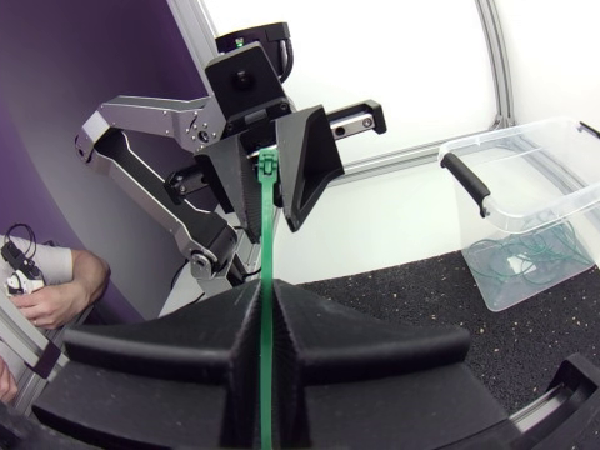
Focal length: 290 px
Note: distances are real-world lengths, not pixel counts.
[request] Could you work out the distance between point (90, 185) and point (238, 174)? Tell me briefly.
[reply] I'd say 142.9 cm.
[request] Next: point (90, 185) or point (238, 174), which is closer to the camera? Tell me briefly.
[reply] I'd say point (238, 174).
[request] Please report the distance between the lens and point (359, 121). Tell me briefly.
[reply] I'd estimate 17.8 cm.
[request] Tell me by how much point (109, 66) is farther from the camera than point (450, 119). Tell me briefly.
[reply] Depth difference is 49.7 cm.
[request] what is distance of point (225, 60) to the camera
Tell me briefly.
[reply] Maybe 16.5 cm.
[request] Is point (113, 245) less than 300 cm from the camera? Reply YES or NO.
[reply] YES.
